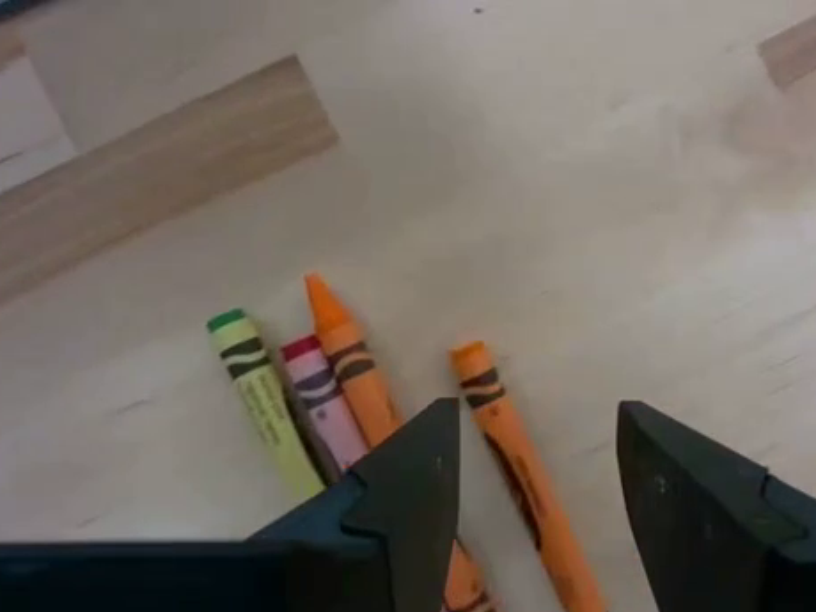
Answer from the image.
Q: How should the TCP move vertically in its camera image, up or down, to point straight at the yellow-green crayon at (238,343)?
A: up
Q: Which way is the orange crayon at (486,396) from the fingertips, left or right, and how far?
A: left by 1.1 cm
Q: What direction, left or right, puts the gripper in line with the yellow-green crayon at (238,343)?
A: left
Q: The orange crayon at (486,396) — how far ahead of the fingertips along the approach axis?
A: 1.5 cm
